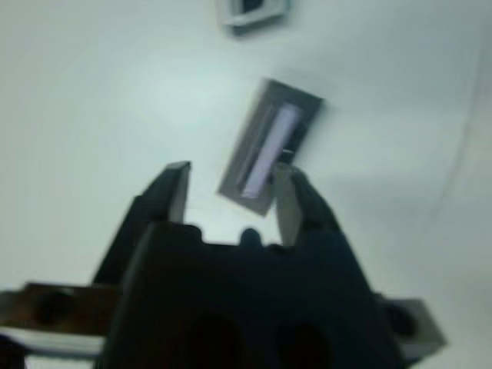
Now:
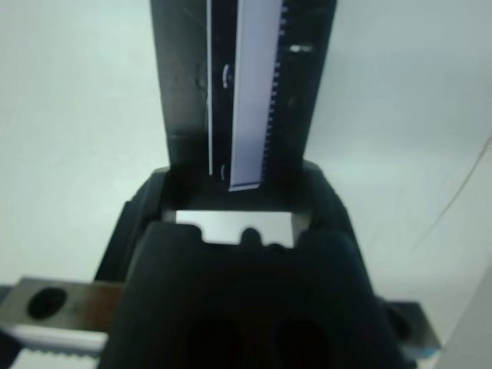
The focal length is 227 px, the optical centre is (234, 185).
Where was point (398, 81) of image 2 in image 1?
[357, 91]
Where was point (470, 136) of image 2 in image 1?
[460, 116]
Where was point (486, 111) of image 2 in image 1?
[472, 86]
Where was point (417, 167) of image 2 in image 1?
[406, 159]
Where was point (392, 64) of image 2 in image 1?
[346, 80]
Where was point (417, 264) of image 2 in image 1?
[447, 258]
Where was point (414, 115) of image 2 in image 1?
[385, 114]
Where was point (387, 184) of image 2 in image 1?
[379, 180]
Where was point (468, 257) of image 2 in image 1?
out of view
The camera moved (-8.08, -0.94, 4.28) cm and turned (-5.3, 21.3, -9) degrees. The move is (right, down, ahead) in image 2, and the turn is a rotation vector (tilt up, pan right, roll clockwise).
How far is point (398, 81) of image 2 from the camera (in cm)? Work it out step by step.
Match in image 1: (357, 91)
Lens distortion: small
Without the rotation = (357, 91) rotated by (5.3, -21.3, 9) degrees = (278, 92)
Shift in x = 278 − 398 = -120 px
Pixels from centre = 278 − 234 = 44 px
Depth = (focal length × move right − pixels from centre × move ahead) / shift = (227 × (-8.08) − 44 × 4.28) / (-120) = (-1834.16 − 188.32) / (-120) = -2022.48 / (-120) = 16.9 cm
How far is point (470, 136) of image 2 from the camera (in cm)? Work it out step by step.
Match in image 1: (460, 116)
Lens distortion: too large to triangulate
Depth by eye ≈ 17.9 cm
